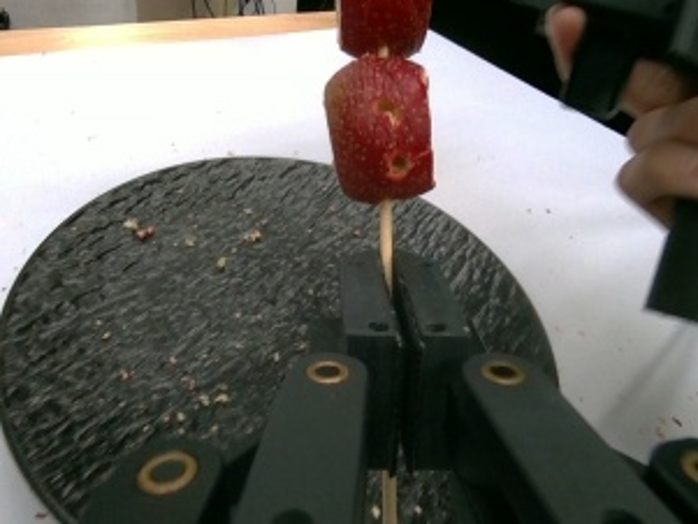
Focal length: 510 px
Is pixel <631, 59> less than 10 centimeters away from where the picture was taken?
No
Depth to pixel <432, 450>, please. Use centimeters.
8.0
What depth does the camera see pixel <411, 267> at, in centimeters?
10.0
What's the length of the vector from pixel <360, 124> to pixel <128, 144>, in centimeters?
24.3
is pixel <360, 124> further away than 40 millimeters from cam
Yes
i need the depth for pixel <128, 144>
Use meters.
0.291
